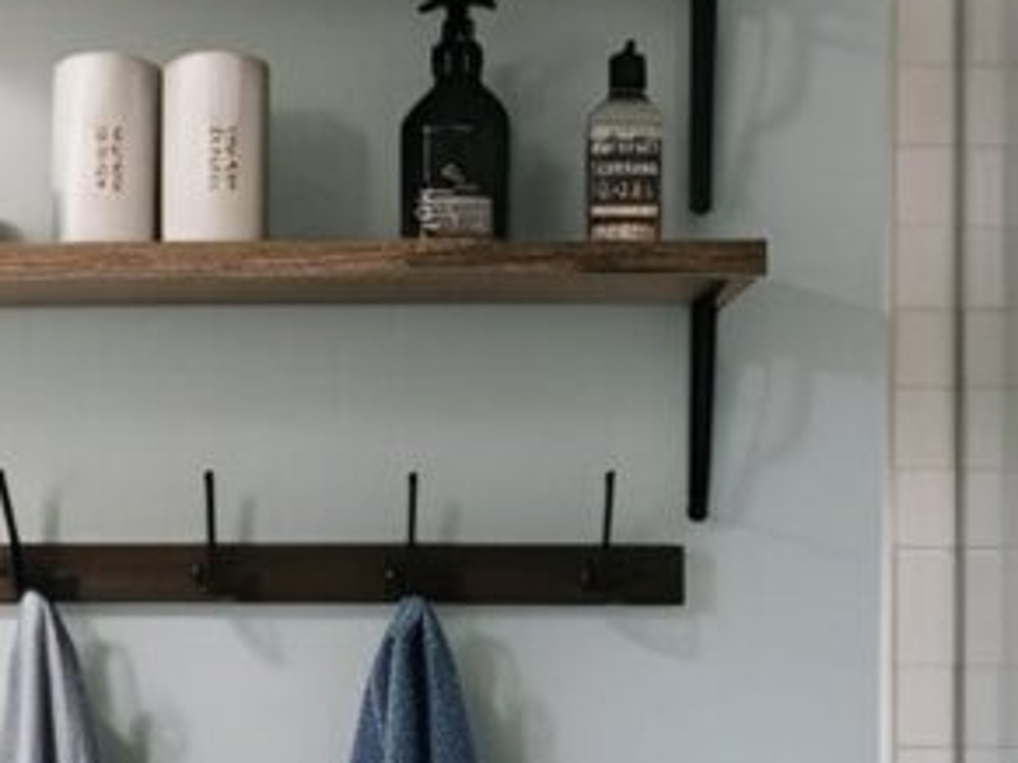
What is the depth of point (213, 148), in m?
2.04
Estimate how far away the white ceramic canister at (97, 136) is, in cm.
204.3
